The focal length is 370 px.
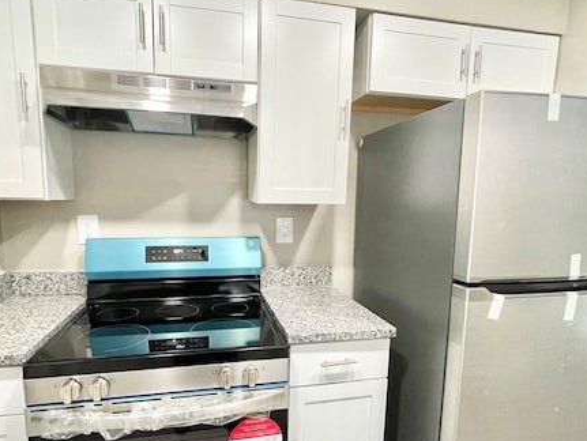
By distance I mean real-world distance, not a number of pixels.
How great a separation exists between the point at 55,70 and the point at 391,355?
1690 millimetres

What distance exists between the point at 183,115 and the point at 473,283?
1.22 m

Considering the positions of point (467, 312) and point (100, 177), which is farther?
point (100, 177)

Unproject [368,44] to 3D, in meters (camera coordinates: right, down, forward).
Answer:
(0.31, -0.73, 1.58)

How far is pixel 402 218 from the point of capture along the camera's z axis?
1.49 m

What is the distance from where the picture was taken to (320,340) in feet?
4.00

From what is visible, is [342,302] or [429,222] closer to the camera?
[429,222]

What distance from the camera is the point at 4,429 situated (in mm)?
989

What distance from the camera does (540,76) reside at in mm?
1763

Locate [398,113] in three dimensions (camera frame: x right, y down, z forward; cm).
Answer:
(54, -55, 197)

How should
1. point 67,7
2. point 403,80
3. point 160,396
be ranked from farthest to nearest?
point 403,80 > point 67,7 > point 160,396

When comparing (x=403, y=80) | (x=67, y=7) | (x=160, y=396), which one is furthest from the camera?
(x=403, y=80)

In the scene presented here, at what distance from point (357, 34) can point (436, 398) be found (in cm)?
152

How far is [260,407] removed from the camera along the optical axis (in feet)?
3.81

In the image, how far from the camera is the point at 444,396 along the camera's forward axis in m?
1.23

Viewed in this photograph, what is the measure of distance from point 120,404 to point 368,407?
0.85m

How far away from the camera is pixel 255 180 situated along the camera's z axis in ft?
5.08

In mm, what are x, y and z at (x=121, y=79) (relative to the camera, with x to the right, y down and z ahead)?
(-603, -487, 1282)

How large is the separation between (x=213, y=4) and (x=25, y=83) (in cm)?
72

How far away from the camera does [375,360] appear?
4.24 feet

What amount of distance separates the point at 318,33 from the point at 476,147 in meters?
0.78

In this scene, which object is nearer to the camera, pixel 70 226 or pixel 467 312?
pixel 467 312

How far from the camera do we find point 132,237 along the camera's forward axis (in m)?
1.65
